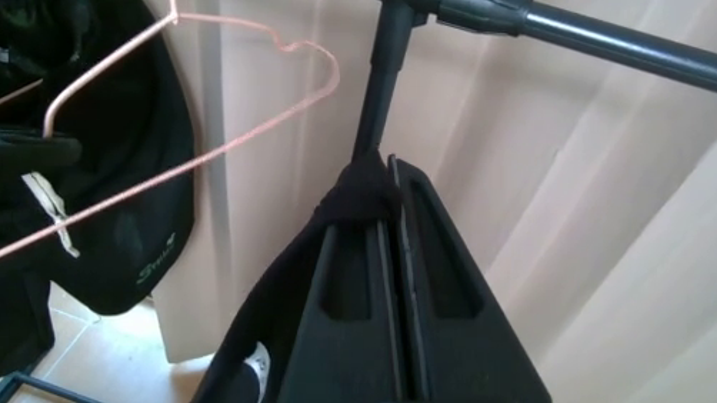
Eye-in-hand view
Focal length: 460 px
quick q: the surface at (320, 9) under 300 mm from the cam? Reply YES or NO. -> NO.
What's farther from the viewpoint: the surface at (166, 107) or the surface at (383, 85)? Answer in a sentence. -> Of the two, the surface at (166, 107) and the surface at (383, 85), the farther is the surface at (166, 107).
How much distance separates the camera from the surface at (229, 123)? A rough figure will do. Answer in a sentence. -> In this image, the depth of the surface at (229, 123) is roughly 683 mm.
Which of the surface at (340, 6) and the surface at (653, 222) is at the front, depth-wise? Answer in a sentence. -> Looking at the surface at (340, 6) and the surface at (653, 222), what sits nearer the lens is the surface at (340, 6).
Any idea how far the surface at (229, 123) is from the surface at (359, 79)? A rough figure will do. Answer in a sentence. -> Going straight from the surface at (229, 123) to the surface at (359, 79) covers 221 mm.
